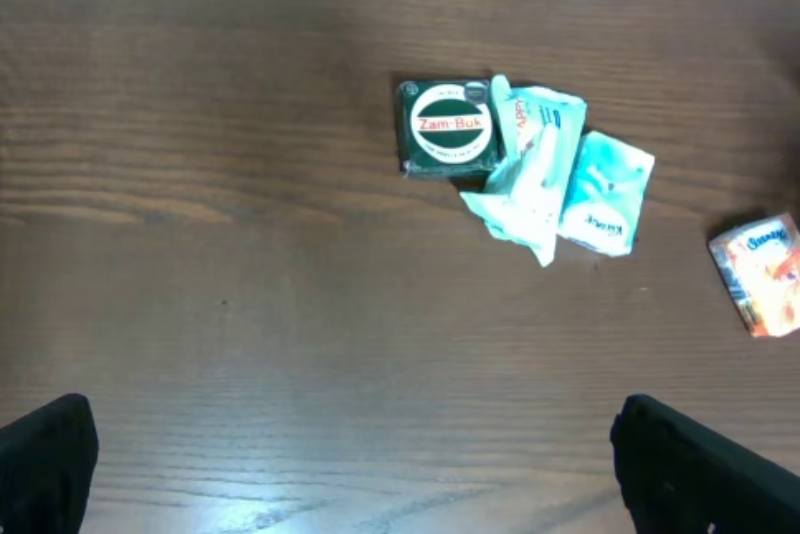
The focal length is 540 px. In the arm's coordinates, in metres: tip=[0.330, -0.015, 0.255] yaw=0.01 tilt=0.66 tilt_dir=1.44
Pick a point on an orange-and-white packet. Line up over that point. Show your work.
Orange-and-white packet: pixel (780, 293)
Going straight down, the gripper lands at: (302, 365)
Error right in the picture ≈ 0.329 m
Error up in the picture ≈ 0.052 m
Picture right, in the arm's axes = (cos(yaw), sin(yaw)) = (cos(0.01), sin(0.01)) = (1.000, 0.010)
Picture up, in the arm's axes = (-sin(yaw), cos(yaw)) = (-0.010, 1.000)
Move = error right × picture right + error up × picture up = 0.329 × (1.000, 0.010) + 0.052 × (-0.010, 1.000) = (0.328, 0.055) m
Goal = tip + move = (0.330, -0.015) + (0.328, 0.055) = (0.658, 0.040) m
Length of the move = √(0.328² + 0.055²) = 0.333 m
Lined up before the move (within 0.02 m)? 0.333 ≥ 0.02, so no
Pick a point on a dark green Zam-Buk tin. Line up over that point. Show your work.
Dark green Zam-Buk tin: pixel (450, 138)
Going straight down, the gripper lands at: (302, 365)
Error right in the picture ≈ 0.094 m
Error up in the picture ≈ 0.151 m
Picture right, in the arm's axes = (cos(yaw), sin(yaw)) = (cos(0.01), sin(0.01)) = (1.000, 0.010)
Picture up, in the arm's axes = (-sin(yaw), cos(yaw)) = (-0.010, 1.000)
Move = error right × picture right + error up × picture up = 0.094 × (1.000, 0.010) + 0.151 × (-0.010, 1.000) = (0.092, 0.152) m
Goal = tip + move = (0.330, -0.015) + (0.092, 0.152) = (0.422, 0.137) m
Length of the move = √(0.092² + 0.152²) = 0.178 m
Lined up before the move (within 0.02 m)? 0.178 ≥ 0.02, so no
